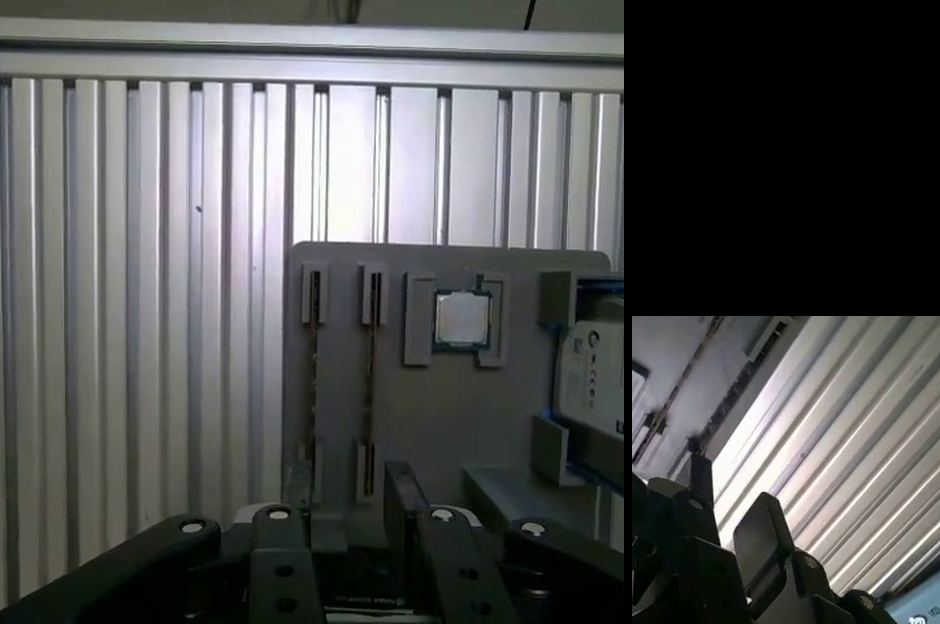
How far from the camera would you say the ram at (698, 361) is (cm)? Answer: Looking through the camera, the ram at (698, 361) is about 29.0 centimetres away.
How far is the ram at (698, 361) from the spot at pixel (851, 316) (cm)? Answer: The Euclidean distance from the ram at (698, 361) to the spot at pixel (851, 316) measures 10.9 centimetres.
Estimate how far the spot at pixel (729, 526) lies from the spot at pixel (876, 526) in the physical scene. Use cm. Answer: A straight line from the spot at pixel (876, 526) to the spot at pixel (729, 526) would be 12.6 centimetres long.
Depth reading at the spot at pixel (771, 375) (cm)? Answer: Measured from the camera, the spot at pixel (771, 375) is 30.8 centimetres away.
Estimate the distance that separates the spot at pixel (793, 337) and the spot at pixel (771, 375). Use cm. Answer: Going straight from the spot at pixel (793, 337) to the spot at pixel (771, 375) covers 2.9 centimetres.
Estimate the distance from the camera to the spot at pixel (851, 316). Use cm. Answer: The depth of the spot at pixel (851, 316) is 30.5 centimetres.
